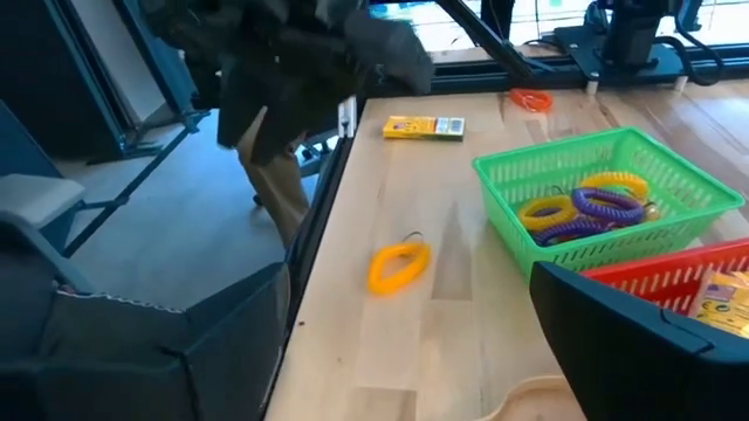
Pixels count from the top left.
Sideways and up-down adjustment to point the claw at the red basket at pixel (661, 278)? 16.1cm right, 6.5cm down
Determine which is closer to the fingertips between the yellow packet at pixel (404, 128) and the green basket at pixel (523, 173). the green basket
How deep is the red basket at pixel (661, 278) relative to the fingertips, in the gripper's pointing direction? 10.5cm
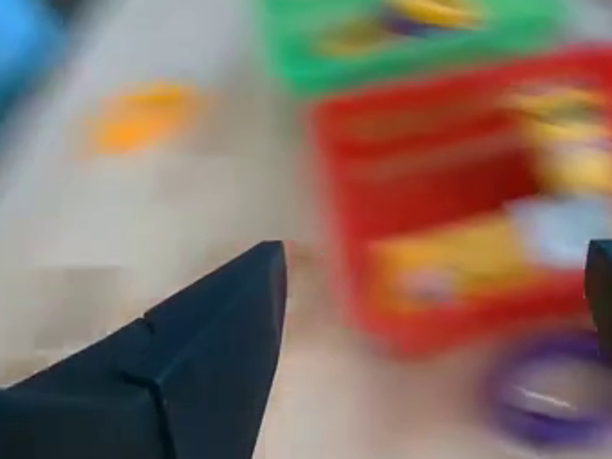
How deep is the red basket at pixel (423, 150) relative to the fingertips, in the gripper's pointing direction? 17.2cm
